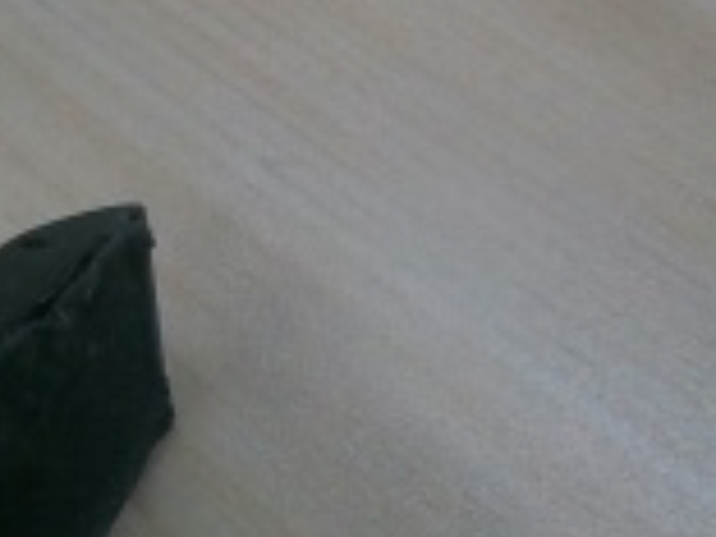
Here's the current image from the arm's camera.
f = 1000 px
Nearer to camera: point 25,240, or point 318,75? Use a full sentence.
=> Comparing how far point 25,240 and point 318,75 are from the camera, the nearer is point 25,240.
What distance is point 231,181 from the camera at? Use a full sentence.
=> Along the camera's viewing axis, point 231,181 is 11.6 cm out.
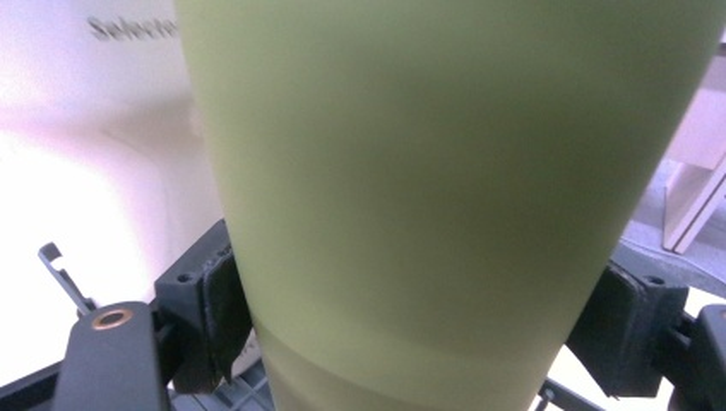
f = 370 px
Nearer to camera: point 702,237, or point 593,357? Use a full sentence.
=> Comparing how far point 702,237 and point 593,357 are from the camera, the nearer is point 593,357.
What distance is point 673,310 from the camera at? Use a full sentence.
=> Along the camera's viewing axis, point 673,310 is 6.5 cm out.
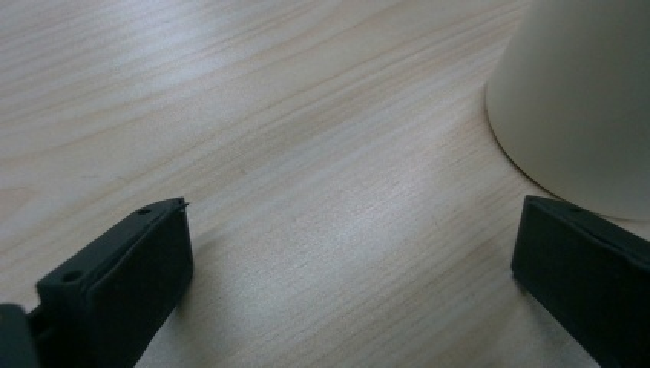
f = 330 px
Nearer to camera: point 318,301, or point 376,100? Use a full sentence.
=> Comparing how far point 318,301 and point 376,100 are from the camera, the nearer is point 318,301.
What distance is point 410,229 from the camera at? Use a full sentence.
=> Along the camera's viewing axis, point 410,229 is 10.2 cm out.
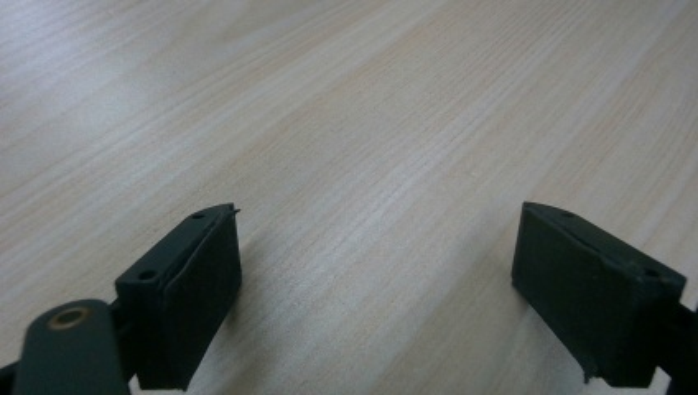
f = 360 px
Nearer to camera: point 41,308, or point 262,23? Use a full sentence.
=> Comparing how far point 41,308 and point 262,23 are from the camera, the nearer is point 41,308.
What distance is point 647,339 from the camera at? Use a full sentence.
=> Along the camera's viewing axis, point 647,339 is 5.7 cm out.
